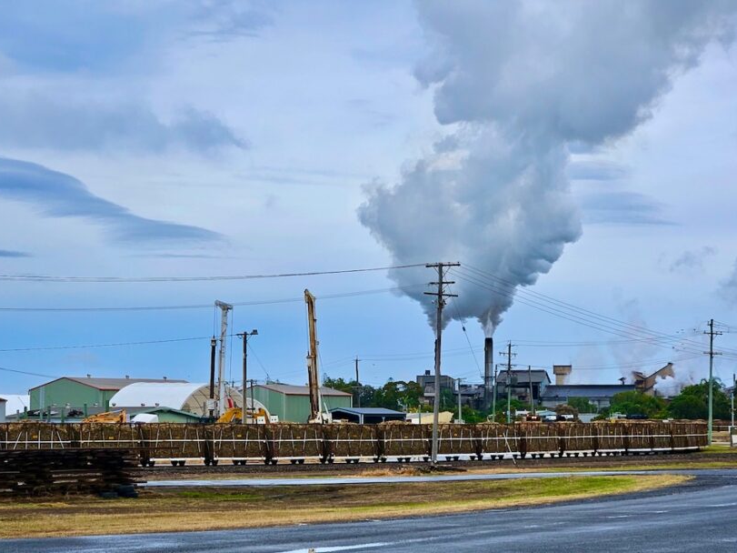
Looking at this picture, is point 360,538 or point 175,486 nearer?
point 360,538

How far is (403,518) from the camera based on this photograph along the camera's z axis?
26922mm

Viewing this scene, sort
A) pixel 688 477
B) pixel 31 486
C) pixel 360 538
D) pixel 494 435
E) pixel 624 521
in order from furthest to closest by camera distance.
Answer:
pixel 494 435, pixel 688 477, pixel 31 486, pixel 624 521, pixel 360 538

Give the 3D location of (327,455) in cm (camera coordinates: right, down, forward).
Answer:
(-258, 1125, 7041)

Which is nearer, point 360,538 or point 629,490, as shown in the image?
point 360,538

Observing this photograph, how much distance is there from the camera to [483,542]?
64.3 feet

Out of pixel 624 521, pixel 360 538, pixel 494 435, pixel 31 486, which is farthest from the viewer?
pixel 494 435

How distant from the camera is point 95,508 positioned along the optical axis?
3168 cm

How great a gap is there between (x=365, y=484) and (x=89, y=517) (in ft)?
64.5

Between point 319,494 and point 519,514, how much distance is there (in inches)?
546

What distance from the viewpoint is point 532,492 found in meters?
40.9

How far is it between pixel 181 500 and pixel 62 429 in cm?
2813

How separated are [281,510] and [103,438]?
3295 centimetres

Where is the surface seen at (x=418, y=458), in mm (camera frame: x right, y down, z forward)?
(3343, 12199, 74933)

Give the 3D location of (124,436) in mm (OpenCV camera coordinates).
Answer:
(-14023, 9154, 63983)

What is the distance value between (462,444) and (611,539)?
57927mm

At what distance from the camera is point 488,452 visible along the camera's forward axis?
7901 cm

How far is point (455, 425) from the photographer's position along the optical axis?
78.2m

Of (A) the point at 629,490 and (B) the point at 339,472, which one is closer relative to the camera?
(A) the point at 629,490

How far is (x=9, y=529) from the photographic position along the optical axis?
2473 cm

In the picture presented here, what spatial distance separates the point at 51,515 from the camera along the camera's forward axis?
29.3 metres

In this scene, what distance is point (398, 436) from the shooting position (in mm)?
74725

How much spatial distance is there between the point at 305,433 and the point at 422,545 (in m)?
51.1
